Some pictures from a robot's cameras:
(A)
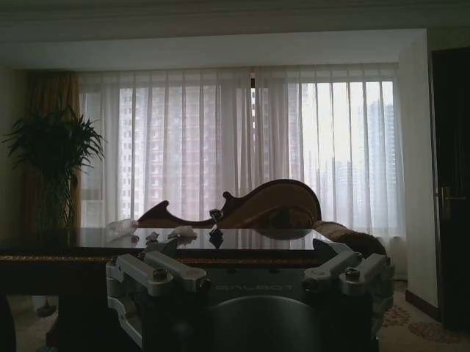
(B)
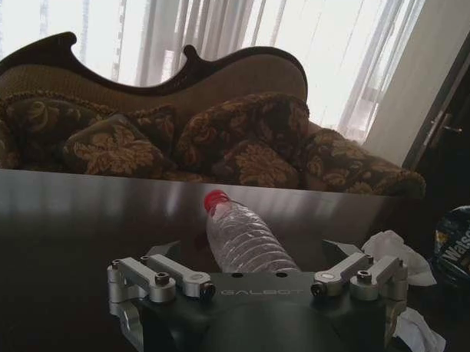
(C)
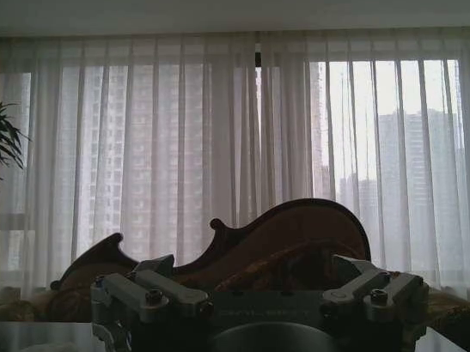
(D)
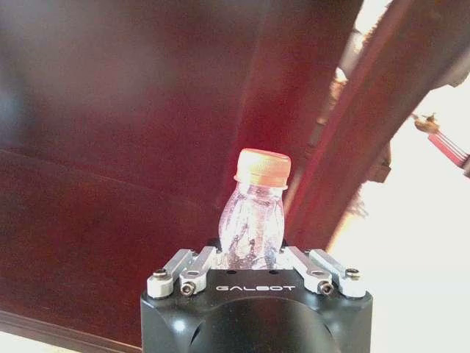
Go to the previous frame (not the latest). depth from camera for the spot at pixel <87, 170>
approx. 2.47 metres
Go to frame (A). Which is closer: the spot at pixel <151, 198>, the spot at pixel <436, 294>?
the spot at pixel <436, 294>
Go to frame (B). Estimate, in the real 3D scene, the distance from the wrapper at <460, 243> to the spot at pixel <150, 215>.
approx. 0.45 metres
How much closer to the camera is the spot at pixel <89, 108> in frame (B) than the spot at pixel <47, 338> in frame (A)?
0.24 metres
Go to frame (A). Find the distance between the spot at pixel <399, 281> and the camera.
approx. 2.92 metres
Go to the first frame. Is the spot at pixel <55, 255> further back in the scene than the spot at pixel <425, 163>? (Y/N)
N
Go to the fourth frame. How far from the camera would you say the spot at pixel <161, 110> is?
approx. 0.57 metres
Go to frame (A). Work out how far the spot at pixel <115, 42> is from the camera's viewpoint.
approx. 2.42 metres
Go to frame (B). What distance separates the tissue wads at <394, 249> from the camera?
approx. 0.39 metres
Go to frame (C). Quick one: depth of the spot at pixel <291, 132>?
approx. 2.48 metres
